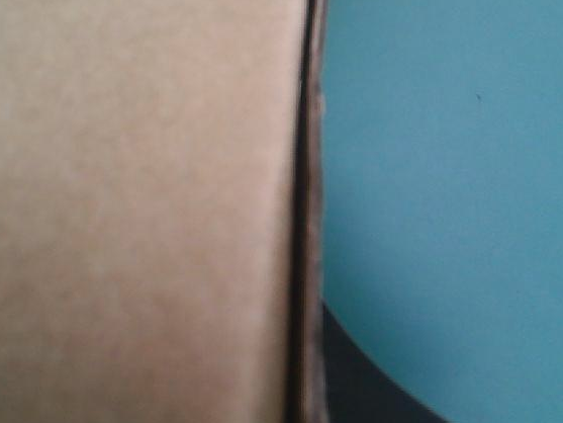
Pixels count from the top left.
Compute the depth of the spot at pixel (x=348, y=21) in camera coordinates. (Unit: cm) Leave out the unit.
25

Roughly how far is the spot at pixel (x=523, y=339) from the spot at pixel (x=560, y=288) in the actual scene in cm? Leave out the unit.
3

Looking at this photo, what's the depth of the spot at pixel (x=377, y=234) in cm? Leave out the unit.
24

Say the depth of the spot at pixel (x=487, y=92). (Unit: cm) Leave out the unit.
24

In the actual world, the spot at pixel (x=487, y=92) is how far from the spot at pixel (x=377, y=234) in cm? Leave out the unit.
9

